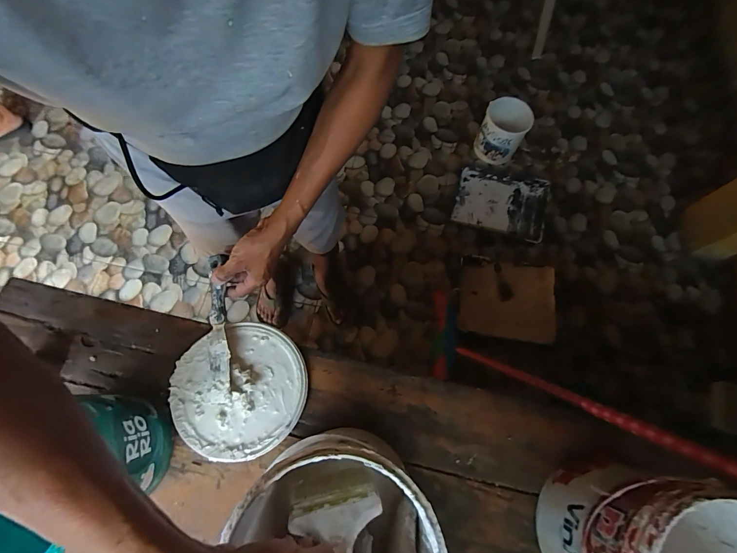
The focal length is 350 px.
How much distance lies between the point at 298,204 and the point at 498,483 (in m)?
0.454

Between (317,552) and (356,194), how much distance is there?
1319 mm

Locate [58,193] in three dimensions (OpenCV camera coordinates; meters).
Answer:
(-1.257, -0.338, 1.452)

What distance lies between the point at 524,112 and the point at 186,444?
1.567 m

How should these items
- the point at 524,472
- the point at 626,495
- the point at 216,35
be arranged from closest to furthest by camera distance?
the point at 216,35 < the point at 626,495 < the point at 524,472

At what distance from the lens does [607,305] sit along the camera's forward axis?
1.302 meters

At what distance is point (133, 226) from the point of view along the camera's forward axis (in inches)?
55.30

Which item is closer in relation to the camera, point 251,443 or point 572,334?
point 251,443

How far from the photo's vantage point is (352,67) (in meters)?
0.373

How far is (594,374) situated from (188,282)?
1.516m

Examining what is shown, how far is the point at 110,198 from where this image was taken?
4.722ft

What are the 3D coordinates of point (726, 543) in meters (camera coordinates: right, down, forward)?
(0.398, 0.296, 0.367)

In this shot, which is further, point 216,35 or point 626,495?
point 626,495

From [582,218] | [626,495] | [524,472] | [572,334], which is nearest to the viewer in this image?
[626,495]

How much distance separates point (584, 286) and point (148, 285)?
5.529 feet

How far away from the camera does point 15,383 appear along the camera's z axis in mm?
225

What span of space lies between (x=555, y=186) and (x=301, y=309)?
47.34 inches

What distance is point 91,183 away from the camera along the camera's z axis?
58.01 inches

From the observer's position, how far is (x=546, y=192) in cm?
140.7

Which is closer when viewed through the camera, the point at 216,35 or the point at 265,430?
the point at 216,35

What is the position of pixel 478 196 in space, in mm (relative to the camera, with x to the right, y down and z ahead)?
(466, -334, 1440)

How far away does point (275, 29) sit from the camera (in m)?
0.264

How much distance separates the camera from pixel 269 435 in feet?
1.540
